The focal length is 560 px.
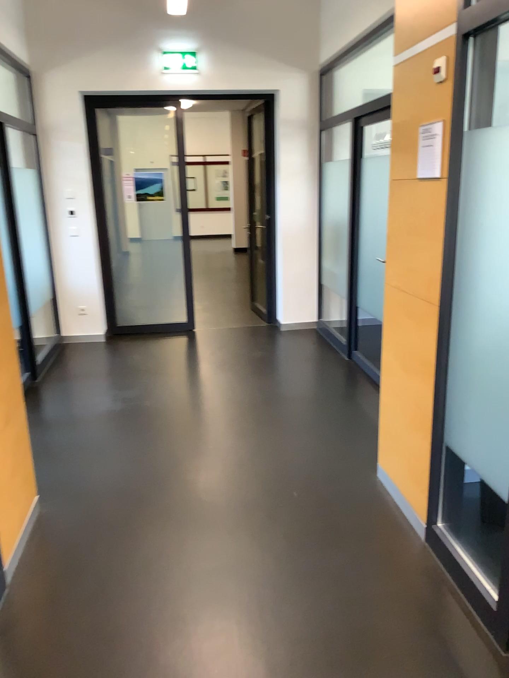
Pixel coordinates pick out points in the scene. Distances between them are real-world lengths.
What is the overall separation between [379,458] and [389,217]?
1.17m

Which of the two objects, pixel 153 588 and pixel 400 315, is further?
pixel 400 315

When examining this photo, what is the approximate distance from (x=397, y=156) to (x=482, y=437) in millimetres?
1164

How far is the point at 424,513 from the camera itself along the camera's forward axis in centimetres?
256

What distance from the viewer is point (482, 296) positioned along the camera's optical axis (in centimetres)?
208

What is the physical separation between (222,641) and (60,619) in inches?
24.7

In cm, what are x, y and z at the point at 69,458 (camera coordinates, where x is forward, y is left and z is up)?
(338, 110, -76)

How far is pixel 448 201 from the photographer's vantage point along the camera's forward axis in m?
2.12

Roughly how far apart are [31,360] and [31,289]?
1.80 m

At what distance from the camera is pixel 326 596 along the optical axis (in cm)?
222

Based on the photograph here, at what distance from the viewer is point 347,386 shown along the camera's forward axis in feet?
14.3

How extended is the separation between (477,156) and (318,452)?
1.95 meters

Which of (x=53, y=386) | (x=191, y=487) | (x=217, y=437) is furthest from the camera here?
(x=53, y=386)

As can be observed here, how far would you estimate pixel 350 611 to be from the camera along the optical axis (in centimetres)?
213

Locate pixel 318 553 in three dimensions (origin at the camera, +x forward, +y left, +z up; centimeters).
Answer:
(247, -28, -97)

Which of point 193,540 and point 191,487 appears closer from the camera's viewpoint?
point 193,540

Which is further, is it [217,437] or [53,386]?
[53,386]

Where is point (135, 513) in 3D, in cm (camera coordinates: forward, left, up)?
(279, 58, -90)

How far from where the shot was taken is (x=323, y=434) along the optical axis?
363 centimetres

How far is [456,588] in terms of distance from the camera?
7.23 feet

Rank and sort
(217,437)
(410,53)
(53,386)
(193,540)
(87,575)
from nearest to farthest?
(410,53), (87,575), (193,540), (217,437), (53,386)

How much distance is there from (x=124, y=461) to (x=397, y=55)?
8.30 feet

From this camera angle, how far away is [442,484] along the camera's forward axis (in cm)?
295
